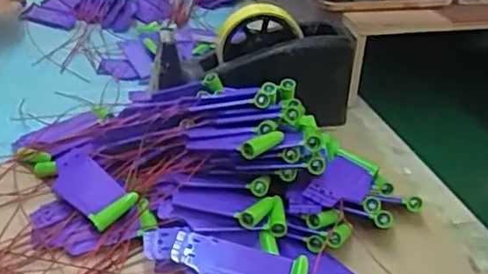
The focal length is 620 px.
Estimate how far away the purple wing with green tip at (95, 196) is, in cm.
48.0
